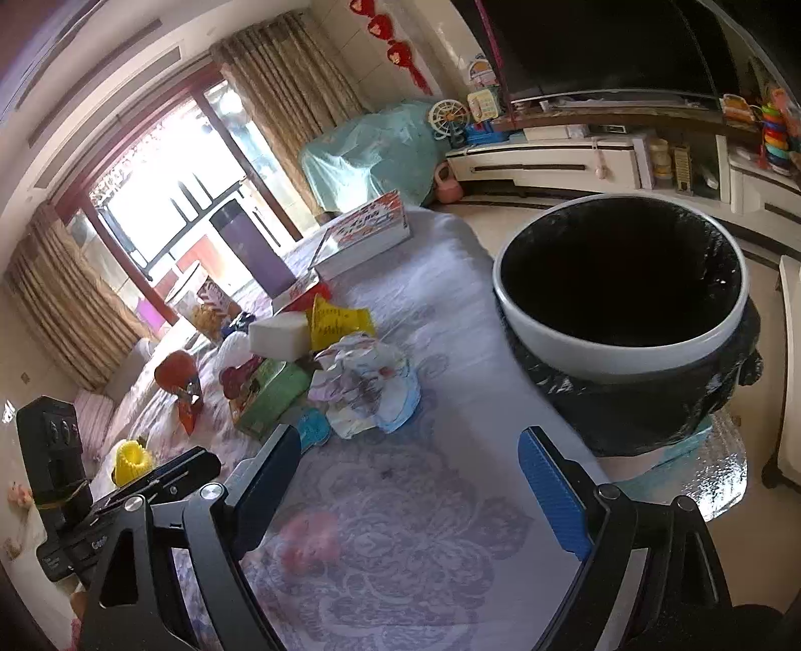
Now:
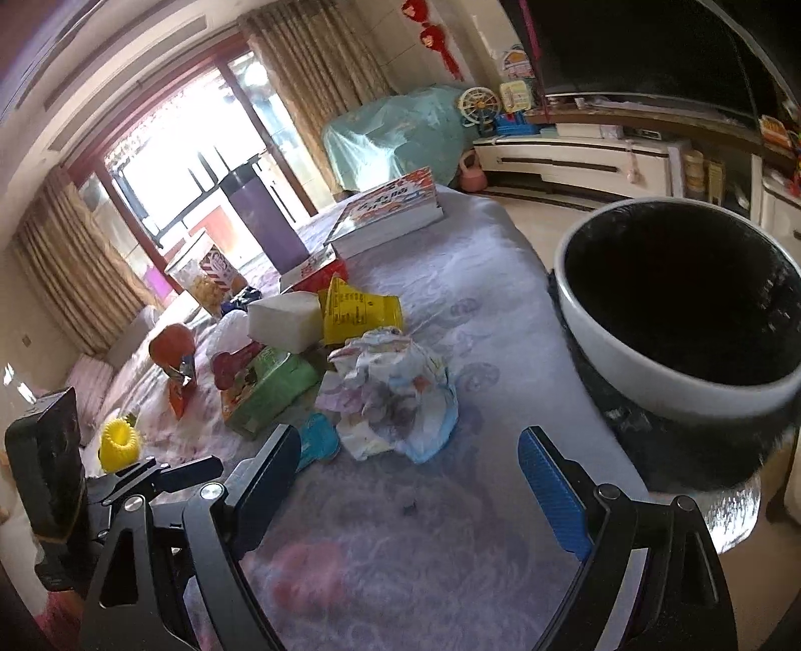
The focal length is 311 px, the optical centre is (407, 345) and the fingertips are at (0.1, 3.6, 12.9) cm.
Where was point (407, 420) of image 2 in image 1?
[374, 397]
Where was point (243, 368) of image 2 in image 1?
[247, 380]
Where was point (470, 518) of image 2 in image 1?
[431, 471]
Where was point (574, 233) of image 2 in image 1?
[513, 238]
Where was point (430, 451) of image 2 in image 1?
[397, 422]
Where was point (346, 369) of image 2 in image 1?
[328, 365]
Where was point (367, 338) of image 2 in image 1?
[343, 341]
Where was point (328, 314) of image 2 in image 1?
[314, 327]
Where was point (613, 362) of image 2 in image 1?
[539, 343]
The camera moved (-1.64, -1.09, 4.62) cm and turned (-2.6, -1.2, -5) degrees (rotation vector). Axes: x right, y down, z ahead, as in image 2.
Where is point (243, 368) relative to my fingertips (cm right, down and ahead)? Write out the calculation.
Match in image 1: (247, 380)
Lens distortion: significant, but it mostly cancels in the depth
Corrected for the turn = (247, 380) rotated by (2.6, 1.2, 5) degrees = (254, 352)
Shift in y = 352 - 368 = -16 px
Pixels from centre = 352 - 345 = 7 px
Depth = (focal length × move down - pixels from centre × move ahead) / shift = (311 × (-1.09) - 7 × 4.62) / (-16) = (-338.99 - 32.34) / (-16) = -371.33 / (-16) = 23.2 cm
Right of the camera ≈ -13.6 cm
Down from the camera ≈ 2.0 cm
Offset = (right, down, depth) - fingertips = (-13.6, 2.0, 23.2) - (0.1, 3.6, 12.9) = (-13.7, -1.6, 10.3) cm
Would the fingertips close on that exact spot? no
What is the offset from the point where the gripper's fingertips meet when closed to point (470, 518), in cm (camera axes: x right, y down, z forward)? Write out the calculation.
Match in image 1: (431, 471)
Lens distortion: too large to triangulate
Estimated depth ≈ 11.8 cm
Right of the camera ≈ 2.8 cm
Down from the camera ≈ 7.5 cm
Offset = (right, down, depth) - fingertips = (2.8, 7.5, 11.8) - (0.1, 3.6, 12.9) = (2.7, 3.9, -1.1) cm
Would the fingertips close on that exact spot? no
